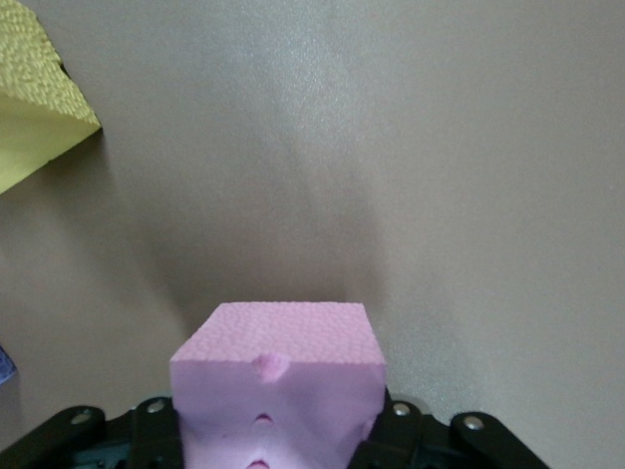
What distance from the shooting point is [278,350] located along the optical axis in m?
0.110

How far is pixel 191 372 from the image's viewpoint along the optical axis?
10.3 centimetres

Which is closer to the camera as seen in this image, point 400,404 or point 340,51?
point 400,404

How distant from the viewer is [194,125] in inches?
6.84

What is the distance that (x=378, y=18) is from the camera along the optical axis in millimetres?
167

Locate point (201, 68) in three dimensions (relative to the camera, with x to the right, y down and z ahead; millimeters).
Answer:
(-49, -74, 171)

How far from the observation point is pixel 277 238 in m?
0.177

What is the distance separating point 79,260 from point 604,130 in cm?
24.6

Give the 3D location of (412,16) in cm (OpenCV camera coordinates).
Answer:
(4.3, -9.4, 16.6)

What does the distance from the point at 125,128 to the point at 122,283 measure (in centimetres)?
7.2

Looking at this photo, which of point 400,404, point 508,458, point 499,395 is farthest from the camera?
point 499,395

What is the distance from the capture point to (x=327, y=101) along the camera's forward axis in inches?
6.73

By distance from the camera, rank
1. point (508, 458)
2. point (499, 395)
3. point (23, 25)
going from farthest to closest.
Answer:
point (499, 395)
point (23, 25)
point (508, 458)

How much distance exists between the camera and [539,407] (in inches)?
7.11

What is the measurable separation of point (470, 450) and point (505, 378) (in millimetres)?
104

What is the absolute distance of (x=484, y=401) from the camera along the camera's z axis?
0.594ft

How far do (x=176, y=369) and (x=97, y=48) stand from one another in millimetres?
150

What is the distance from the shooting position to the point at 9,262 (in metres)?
0.183

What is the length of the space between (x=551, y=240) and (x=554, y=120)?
0.175 ft

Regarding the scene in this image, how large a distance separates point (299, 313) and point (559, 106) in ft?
0.471

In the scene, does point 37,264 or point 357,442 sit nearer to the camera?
point 357,442

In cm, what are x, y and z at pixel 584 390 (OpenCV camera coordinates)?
(12.8, 7.3, 17.9)
